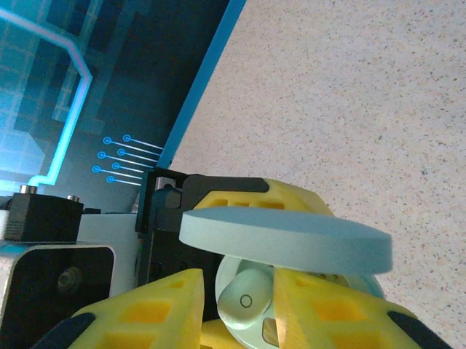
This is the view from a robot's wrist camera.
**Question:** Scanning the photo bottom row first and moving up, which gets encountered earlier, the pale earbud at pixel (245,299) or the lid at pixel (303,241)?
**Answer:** the pale earbud

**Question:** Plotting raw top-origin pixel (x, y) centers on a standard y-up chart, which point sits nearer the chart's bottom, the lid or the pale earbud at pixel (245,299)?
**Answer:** the lid

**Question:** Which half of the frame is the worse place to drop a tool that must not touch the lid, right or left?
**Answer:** right

